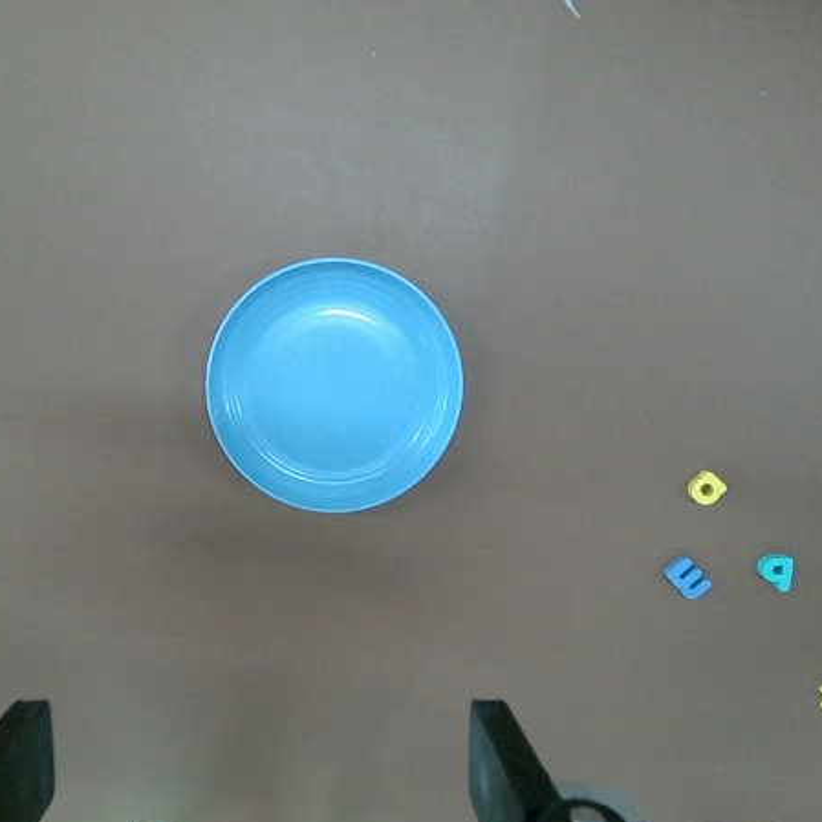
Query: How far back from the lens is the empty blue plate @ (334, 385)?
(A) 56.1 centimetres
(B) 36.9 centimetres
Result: A
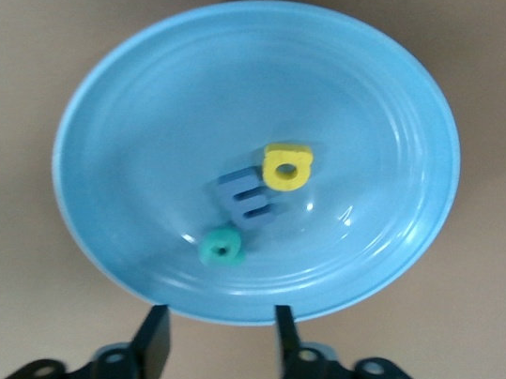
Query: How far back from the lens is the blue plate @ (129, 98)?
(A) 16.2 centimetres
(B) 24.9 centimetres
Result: A
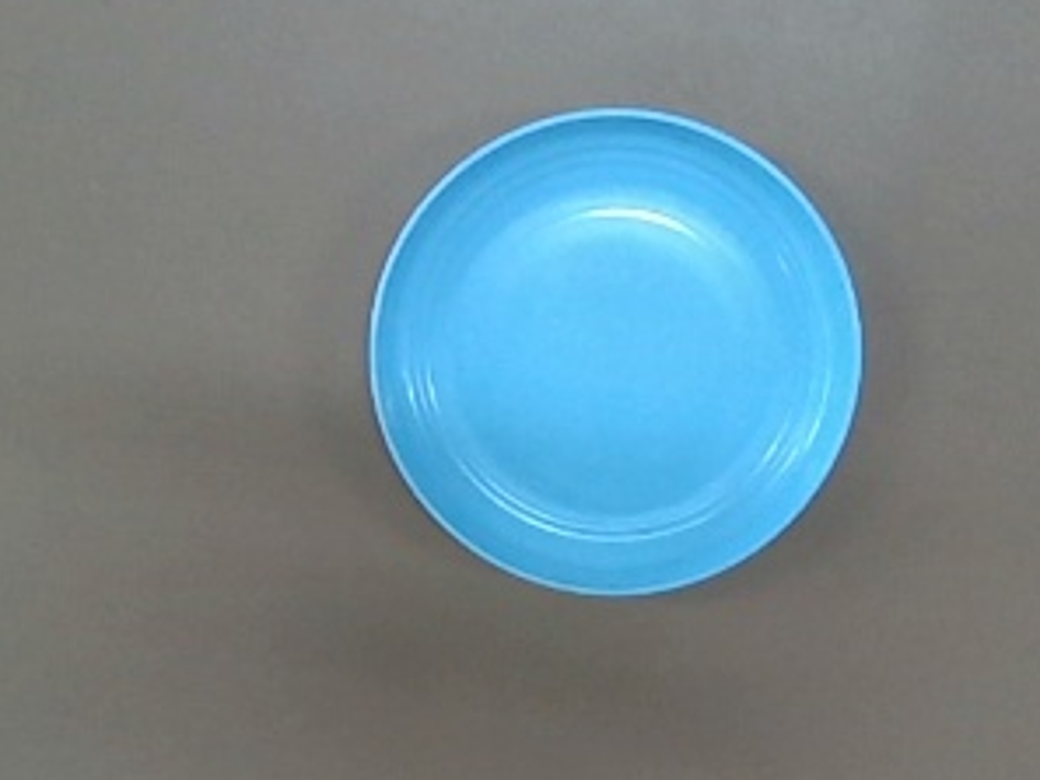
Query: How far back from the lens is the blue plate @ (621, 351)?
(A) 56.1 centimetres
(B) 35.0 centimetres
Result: A
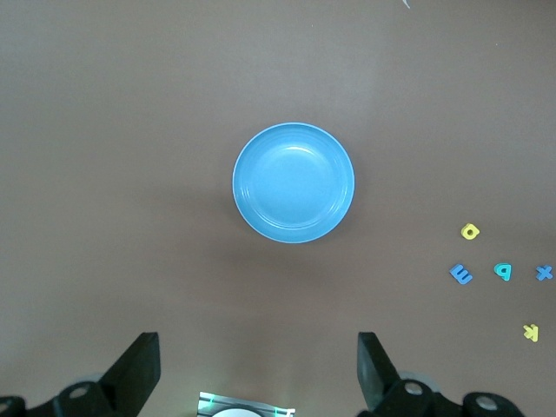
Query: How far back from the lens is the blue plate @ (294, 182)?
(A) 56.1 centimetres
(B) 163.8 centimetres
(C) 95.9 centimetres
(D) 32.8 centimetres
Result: A
